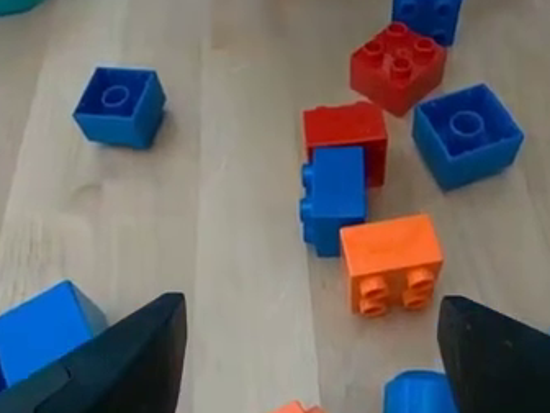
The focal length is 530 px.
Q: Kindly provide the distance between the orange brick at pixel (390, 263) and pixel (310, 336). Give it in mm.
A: 45 millimetres
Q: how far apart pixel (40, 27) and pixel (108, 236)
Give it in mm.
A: 166 millimetres
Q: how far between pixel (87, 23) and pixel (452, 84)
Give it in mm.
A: 213 millimetres
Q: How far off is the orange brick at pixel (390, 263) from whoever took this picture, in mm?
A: 177 millimetres
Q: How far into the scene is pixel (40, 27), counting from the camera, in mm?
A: 323 millimetres
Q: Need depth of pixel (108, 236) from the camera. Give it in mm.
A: 234 millimetres
